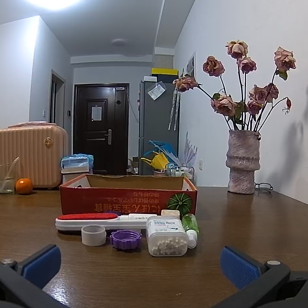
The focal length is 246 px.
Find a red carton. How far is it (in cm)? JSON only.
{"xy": [127, 197], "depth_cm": 56.9}
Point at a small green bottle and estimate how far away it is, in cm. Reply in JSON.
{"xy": [191, 221], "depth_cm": 46.5}
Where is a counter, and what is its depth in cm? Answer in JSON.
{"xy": [289, 215], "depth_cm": 60.8}
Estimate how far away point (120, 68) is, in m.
4.79
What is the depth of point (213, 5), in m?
1.54
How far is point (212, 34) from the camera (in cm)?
171.3
